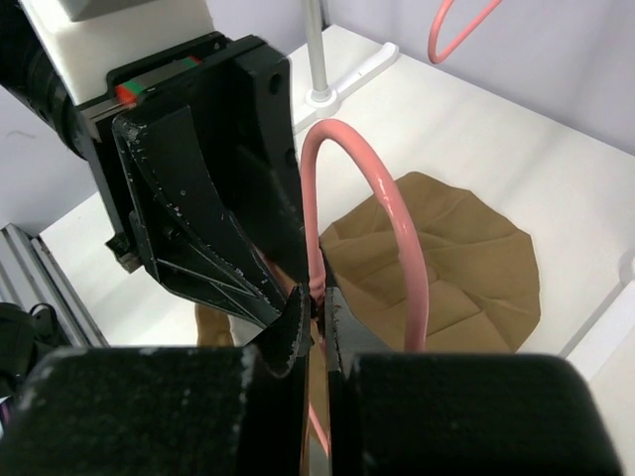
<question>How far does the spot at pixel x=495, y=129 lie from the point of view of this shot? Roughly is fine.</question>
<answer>About 58 centimetres</answer>
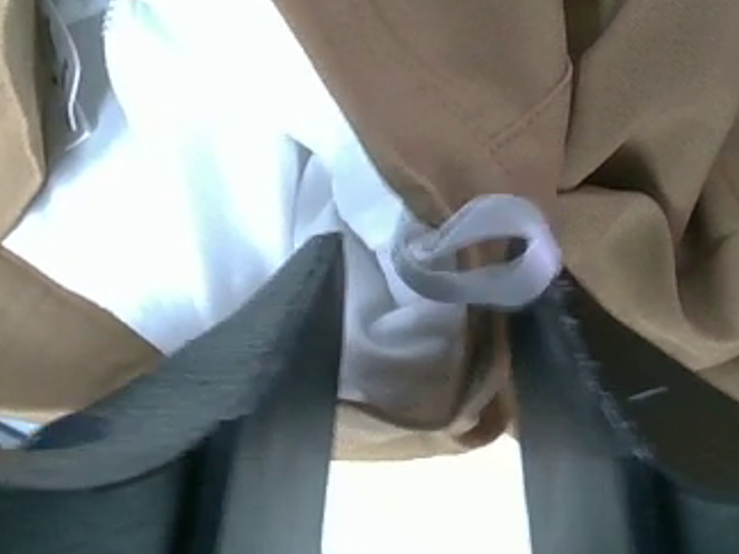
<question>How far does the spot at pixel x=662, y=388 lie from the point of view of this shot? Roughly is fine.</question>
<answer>About 9 centimetres</answer>
